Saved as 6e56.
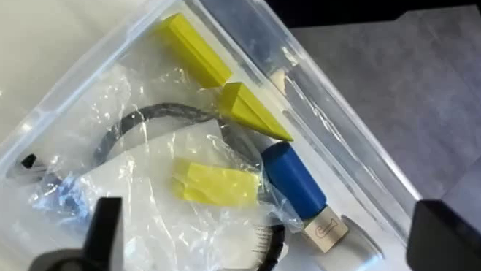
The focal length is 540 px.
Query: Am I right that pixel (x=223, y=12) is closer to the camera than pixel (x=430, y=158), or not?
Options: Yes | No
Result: Yes
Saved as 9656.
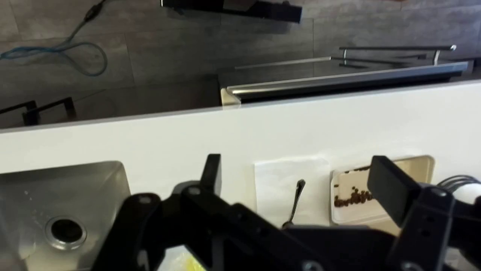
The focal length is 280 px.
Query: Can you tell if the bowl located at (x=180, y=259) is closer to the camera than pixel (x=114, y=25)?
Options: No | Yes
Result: Yes
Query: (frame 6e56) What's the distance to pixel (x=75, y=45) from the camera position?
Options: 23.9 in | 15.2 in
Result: 15.2 in
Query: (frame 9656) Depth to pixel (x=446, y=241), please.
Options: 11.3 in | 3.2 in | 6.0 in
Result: 3.2 in
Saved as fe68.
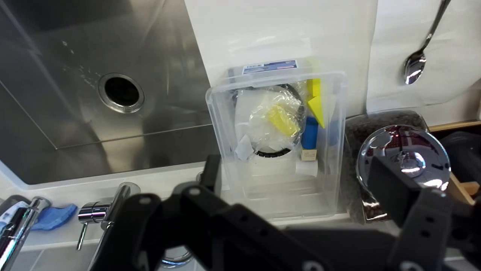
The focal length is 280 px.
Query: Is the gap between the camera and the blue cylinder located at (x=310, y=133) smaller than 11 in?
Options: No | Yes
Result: No
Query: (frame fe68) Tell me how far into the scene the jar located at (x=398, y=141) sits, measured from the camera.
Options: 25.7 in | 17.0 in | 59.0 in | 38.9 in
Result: 17.0 in
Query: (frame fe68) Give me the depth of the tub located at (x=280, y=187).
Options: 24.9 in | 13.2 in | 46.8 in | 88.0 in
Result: 24.9 in
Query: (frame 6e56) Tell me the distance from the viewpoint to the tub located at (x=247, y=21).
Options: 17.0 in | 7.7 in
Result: 17.0 in
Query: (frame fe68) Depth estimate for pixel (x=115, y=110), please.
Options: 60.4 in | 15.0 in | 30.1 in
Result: 30.1 in
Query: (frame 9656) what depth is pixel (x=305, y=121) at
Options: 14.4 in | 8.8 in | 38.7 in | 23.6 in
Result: 23.6 in
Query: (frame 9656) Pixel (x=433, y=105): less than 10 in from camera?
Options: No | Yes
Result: No
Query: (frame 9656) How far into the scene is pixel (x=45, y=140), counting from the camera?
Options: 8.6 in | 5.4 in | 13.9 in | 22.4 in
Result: 22.4 in
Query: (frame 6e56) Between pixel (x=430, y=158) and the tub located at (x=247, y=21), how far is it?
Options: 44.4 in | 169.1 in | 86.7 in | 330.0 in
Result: 44.4 in
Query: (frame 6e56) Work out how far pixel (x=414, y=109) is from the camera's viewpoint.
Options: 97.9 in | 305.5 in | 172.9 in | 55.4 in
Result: 55.4 in
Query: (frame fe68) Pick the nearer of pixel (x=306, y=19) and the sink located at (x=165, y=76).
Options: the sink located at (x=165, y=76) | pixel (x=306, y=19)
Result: pixel (x=306, y=19)
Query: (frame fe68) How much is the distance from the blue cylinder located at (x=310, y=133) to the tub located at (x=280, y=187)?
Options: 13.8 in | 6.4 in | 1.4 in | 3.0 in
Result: 6.4 in
